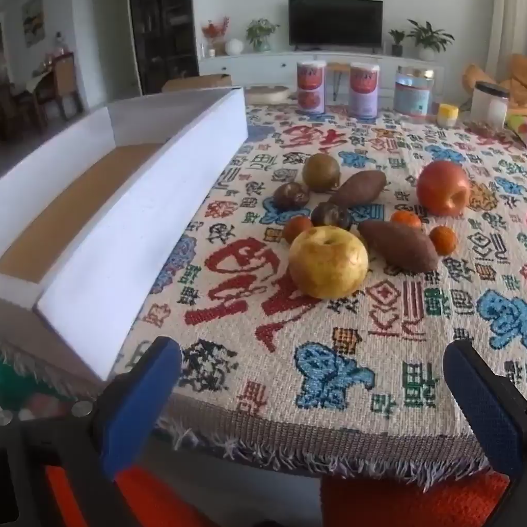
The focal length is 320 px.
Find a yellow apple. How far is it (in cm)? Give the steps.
Position in the image: (327, 258)
Endpoints: (288, 262), (368, 262)
Span in pixels = 368 − 288 = 80 px
Physical span ≈ 6.4 cm
Depth = focal length × physical span / span in pixels = 320 × 6.4 / 80 = 25.6 cm
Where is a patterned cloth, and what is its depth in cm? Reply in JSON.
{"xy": [289, 380], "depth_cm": 21.8}
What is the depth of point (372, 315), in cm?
26.3
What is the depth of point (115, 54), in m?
3.425
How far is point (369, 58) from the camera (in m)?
2.514
